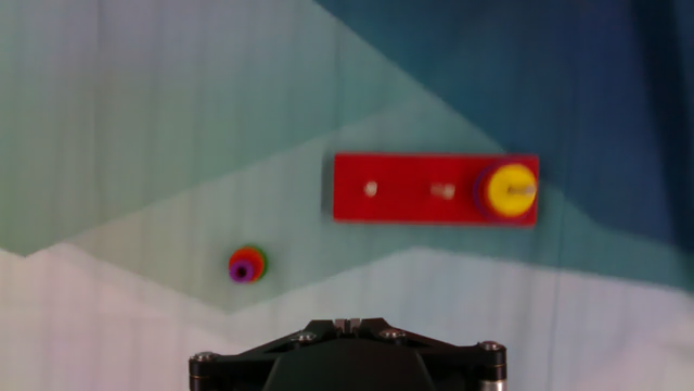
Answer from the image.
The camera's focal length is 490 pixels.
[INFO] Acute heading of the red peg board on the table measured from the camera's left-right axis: 1°
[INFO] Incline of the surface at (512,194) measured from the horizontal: 2°
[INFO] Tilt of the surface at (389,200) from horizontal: 2°
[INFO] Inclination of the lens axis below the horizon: 89°
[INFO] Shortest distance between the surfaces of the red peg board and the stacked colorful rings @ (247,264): 2.8 in
